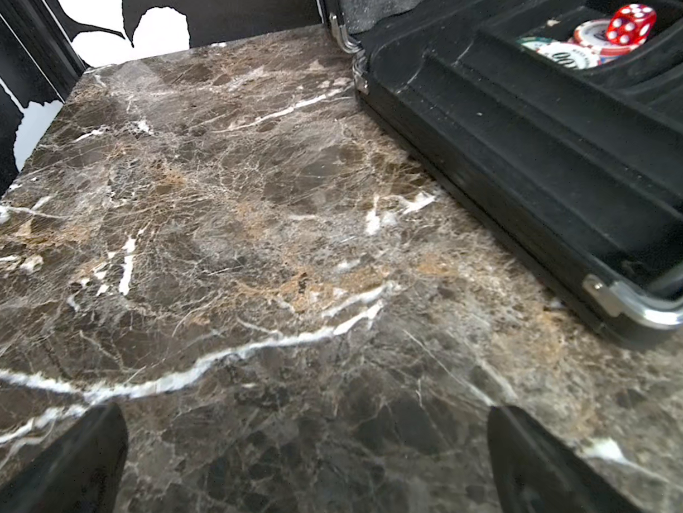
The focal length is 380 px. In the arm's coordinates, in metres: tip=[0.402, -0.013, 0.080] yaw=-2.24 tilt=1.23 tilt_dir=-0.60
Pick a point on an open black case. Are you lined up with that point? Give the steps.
Open black case: pixel (590, 145)
Spot straight below the gripper: (334, 475)
Error right in the picture ≈ 0.145 m
Error up in the picture ≈ 0.130 m
Picture right, in the arm's axes = (cos(yaw), sin(yaw)) = (cos(-2.24), sin(-2.24)) = (-0.620, -0.784)
Picture up, in the arm's axes = (-sin(yaw), cos(yaw)) = (0.784, -0.620)
Move = error right × picture right + error up × picture up = 0.145 × (-0.620, -0.784) + 0.130 × (0.784, -0.620) = (0.012, -0.194) m
Target = tip + move = (0.402, -0.013) + (0.012, -0.194) = (0.414, -0.207) m
Distance to move = √(0.012² + (-0.194)²) = 0.194 m
Lined up (within 0.02 m)? 0.194 ≥ 0.02, so no
